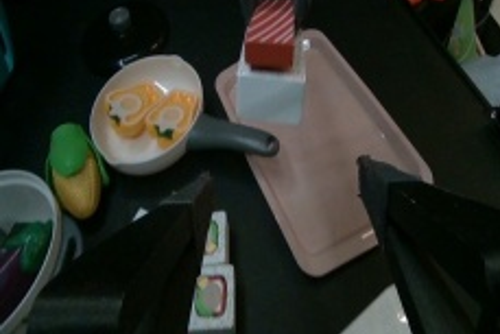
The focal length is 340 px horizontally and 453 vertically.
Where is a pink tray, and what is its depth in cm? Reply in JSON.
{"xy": [311, 186], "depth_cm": 35.0}
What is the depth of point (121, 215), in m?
0.34
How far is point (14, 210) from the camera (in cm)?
29.9
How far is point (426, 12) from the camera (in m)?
0.82
